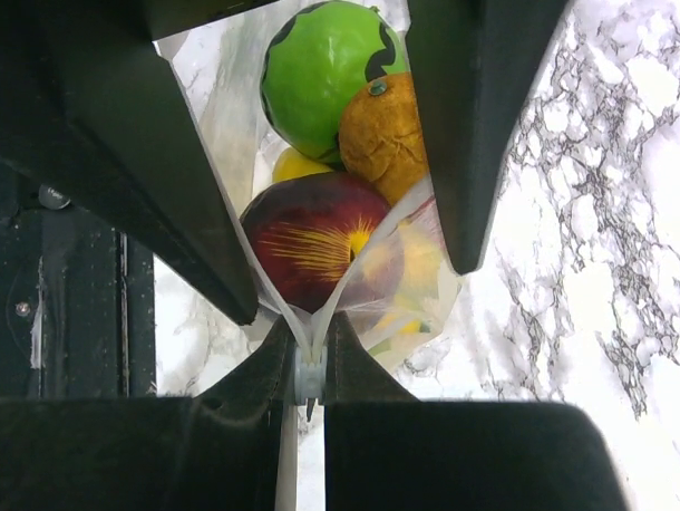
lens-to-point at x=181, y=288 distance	36 centimeters.
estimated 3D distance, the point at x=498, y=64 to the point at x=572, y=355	34 centimeters.
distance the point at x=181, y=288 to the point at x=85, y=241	9 centimeters.
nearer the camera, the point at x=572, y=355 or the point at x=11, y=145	The point at x=11, y=145.
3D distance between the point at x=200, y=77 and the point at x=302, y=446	41 centimeters.
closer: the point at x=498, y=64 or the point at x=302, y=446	The point at x=302, y=446.
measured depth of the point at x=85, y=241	37 centimeters.
